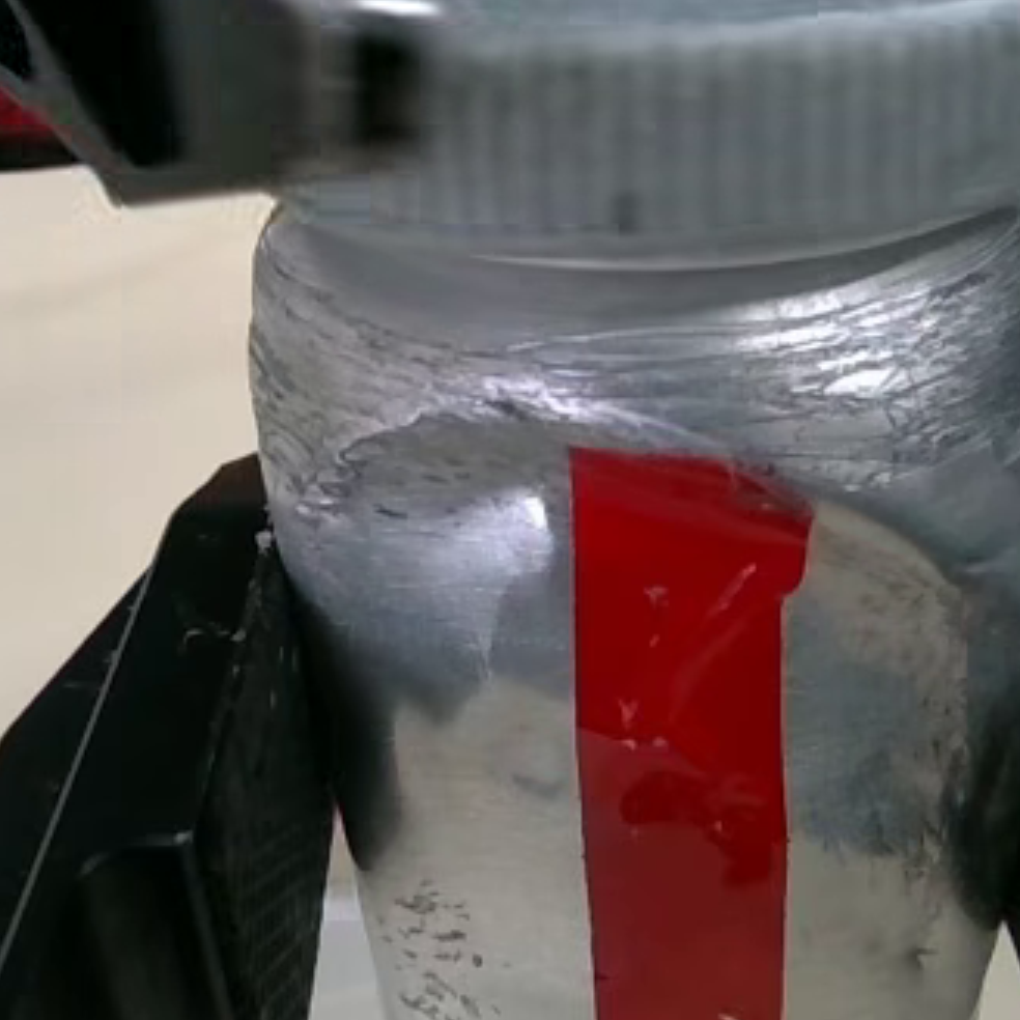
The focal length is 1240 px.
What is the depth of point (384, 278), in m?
0.061
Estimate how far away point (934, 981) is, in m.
0.075
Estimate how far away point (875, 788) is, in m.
0.065
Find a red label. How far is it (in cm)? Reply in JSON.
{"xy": [691, 778], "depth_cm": 6.5}
